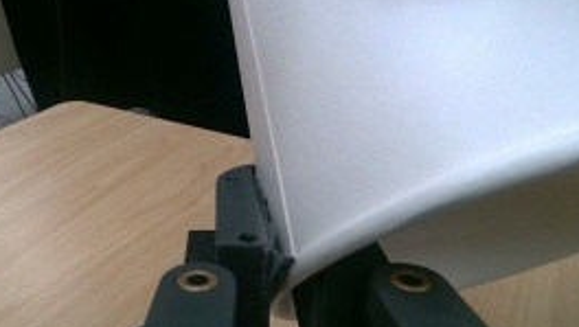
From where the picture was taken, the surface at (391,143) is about 72 mm away.
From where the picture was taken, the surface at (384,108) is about 74 mm away.
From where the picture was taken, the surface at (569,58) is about 69 mm away.
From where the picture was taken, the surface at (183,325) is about 60 mm away.
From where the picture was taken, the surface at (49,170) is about 404 mm away.
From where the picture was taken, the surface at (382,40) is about 78 mm away.
